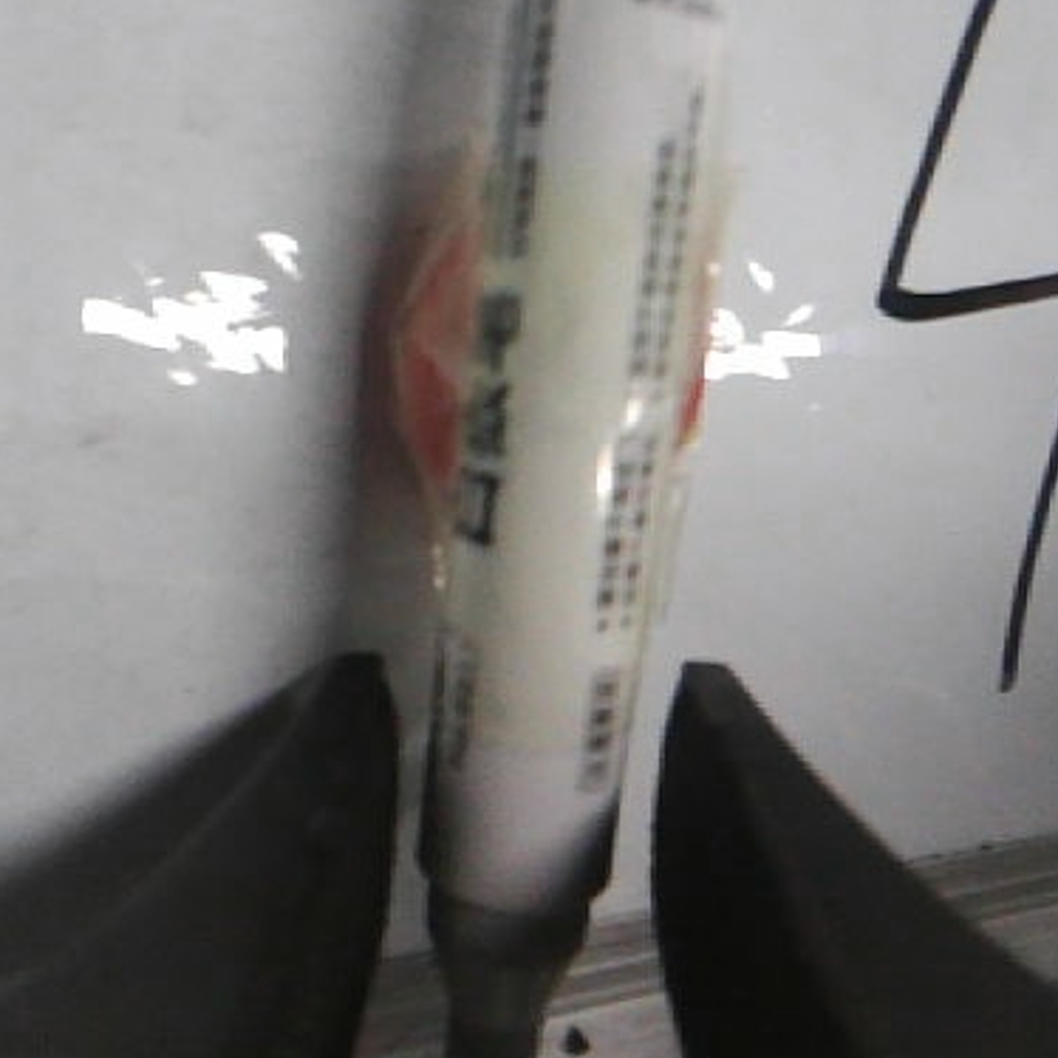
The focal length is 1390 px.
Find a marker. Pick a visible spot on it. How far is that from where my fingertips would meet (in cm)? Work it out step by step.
Where the fingertips would meet: at (525, 762), depth ≈ 11.6 cm
Marker: at (606, 182), depth ≈ 9.9 cm
Ahead = object depth − fingertip depth = 9.9 − 11.6 = -1.7 cm
Right of the fingertips ≈ 0.6 cm
Down from the fingertips ≈ -4.6 cm
Distance = √(ahead² + right² + down²) = √((-1.7)² + 0.6² + (-4.6)²) = 4.9 cm
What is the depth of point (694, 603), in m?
0.141
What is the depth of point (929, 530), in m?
0.154
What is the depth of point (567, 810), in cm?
10.4
